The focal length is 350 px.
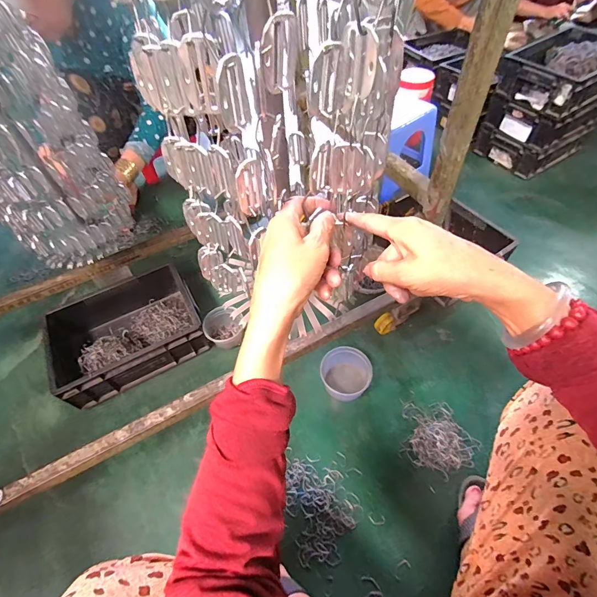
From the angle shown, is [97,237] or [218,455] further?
[97,237]

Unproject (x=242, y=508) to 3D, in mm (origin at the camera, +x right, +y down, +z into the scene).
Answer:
(-41, 156, 261)

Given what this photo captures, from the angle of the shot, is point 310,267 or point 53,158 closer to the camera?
point 310,267

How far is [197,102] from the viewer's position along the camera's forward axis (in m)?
0.25

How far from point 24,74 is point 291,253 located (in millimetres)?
574

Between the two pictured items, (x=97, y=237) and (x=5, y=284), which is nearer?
(x=97, y=237)

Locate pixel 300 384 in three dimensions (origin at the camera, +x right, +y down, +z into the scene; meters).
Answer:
(0.005, 0.202, 0.831)

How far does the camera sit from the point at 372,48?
9.08 inches

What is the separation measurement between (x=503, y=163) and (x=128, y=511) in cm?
151.9

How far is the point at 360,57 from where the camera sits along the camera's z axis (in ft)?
0.79

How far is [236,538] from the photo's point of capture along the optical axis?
0.830 ft

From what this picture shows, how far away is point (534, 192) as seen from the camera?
3.833ft

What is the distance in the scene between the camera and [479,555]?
0.44 meters

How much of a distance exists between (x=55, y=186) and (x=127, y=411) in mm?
496

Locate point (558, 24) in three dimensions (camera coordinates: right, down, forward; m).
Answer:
(1.276, -1.344, 1.725)

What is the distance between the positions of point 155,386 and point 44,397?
251 millimetres

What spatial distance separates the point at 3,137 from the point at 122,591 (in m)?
0.65

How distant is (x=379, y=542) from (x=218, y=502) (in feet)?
1.75

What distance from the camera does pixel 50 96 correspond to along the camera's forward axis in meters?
0.58

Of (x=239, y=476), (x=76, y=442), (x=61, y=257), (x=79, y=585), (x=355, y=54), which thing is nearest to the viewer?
(x=355, y=54)

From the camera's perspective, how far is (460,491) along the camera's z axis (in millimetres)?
685

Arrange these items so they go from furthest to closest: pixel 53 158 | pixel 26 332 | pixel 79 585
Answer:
pixel 26 332 > pixel 53 158 > pixel 79 585

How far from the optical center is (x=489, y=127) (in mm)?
1245
